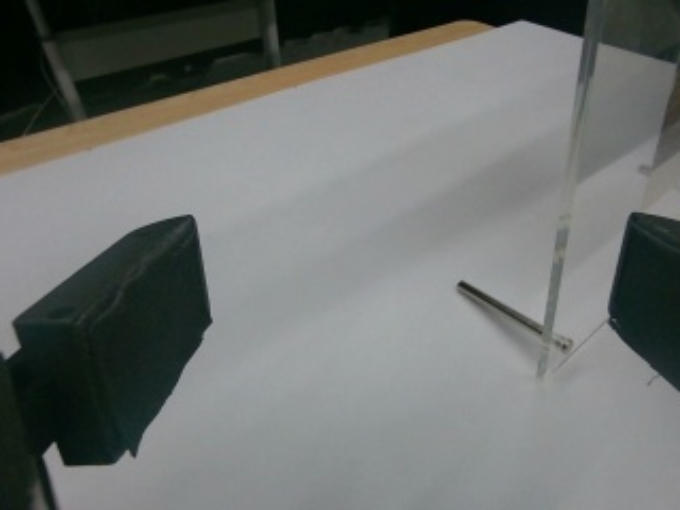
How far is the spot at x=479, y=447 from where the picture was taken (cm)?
~18.8 cm
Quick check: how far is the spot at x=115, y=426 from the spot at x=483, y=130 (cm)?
~39.6 cm
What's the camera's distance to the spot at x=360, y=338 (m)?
~0.233 m
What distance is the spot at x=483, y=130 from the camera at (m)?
~0.403 m
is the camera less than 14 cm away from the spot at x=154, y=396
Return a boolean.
true
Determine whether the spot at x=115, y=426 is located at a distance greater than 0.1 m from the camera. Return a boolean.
false
